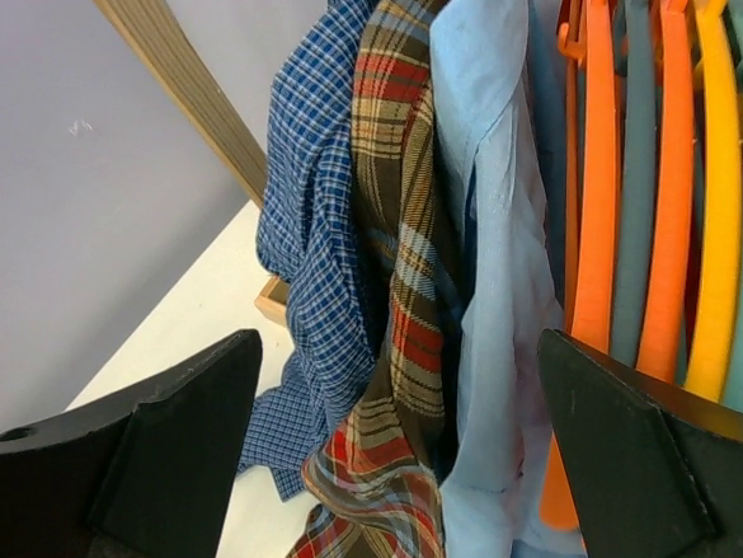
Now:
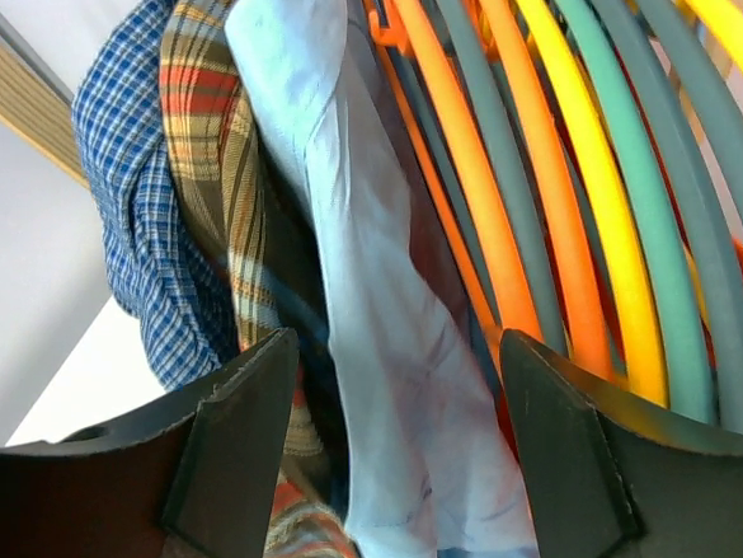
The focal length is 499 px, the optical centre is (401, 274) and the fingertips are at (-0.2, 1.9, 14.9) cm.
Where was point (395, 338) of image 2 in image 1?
[523, 327]
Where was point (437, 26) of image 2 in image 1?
[617, 46]
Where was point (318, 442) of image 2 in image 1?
[441, 407]
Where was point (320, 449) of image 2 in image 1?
[442, 413]
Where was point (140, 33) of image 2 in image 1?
[344, 21]
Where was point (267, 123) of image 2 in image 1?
[446, 116]
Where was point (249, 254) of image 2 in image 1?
[421, 229]
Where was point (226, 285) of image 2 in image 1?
[374, 254]
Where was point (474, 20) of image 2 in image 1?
[655, 44]
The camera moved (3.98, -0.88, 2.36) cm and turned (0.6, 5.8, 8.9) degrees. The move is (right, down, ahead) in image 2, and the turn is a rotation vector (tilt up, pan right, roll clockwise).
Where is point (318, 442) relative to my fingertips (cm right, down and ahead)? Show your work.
In image 1: (441, 407)
Lens distortion: small
With the camera's turn undone = (441, 407) rotated by (-0.6, -5.8, -8.9) degrees = (411, 408)
Shift in x = 411 − 318 = 93 px
Pixels from centre = 411 − 401 = 10 px
Depth = (focal length × move right − pixels from centre × move ahead) / shift = (499 × 3.98 − 10 × 2.36) / 93 = (1986.02 − 23.6) / 93 = 1962.42 / 93 = 21.1 cm
Right of the camera = (x − centre x) × depth / focal length = (318 − 401) × 21.1 / 499 = -3.5 cm
Down from the camera = (y − centre y) × depth / focal length = (442 − 274) × 21.1 / 499 = 7.1 cm
Offset = (right, down, depth) − fingertips = (-3.5, 7.1, 21.1) − (-0.2, 1.9, 14.9) = (-3.3, 5.2, 6.2) cm
Would the fingertips close on that exact spot? no
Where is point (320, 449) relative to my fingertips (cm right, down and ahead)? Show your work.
In image 1: (442, 413)
Lens distortion: small
With the camera's turn undone = (442, 413) rotated by (-0.6, -5.8, -8.9) degrees = (413, 414)
Shift in x = 413 − 320 = 93 px
Pixels from centre = 413 − 401 = 12 px
Depth = (focal length × move right − pixels from centre × move ahead) / shift = (499 × 3.98 − 12 × 2.36) / 93 = (1986.02 − 28.32) / 93 = 1957.7 / 93 = 21.1 cm
Right of the camera = (x − centre x) × depth / focal length = (320 − 401) × 21.1 / 499 = -3.4 cm
Down from the camera = (y − centre y) × depth / focal length = (449 − 274) × 21.1 / 499 = 7.4 cm
Offset = (right, down, depth) − fingertips = (-3.4, 7.4, 21.1) − (-0.2, 1.9, 14.9) = (-3.2, 5.5, 6.2) cm
Would the fingertips close on that exact spot? no
